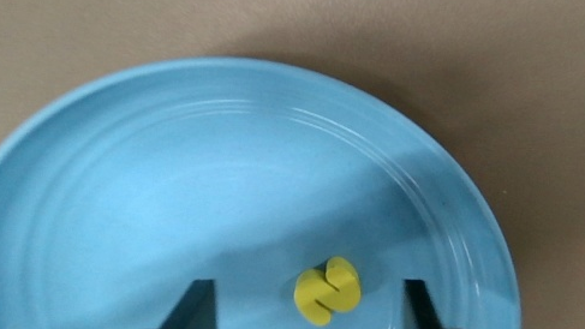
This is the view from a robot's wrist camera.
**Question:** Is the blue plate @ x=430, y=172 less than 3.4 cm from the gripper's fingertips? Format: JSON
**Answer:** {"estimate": false}

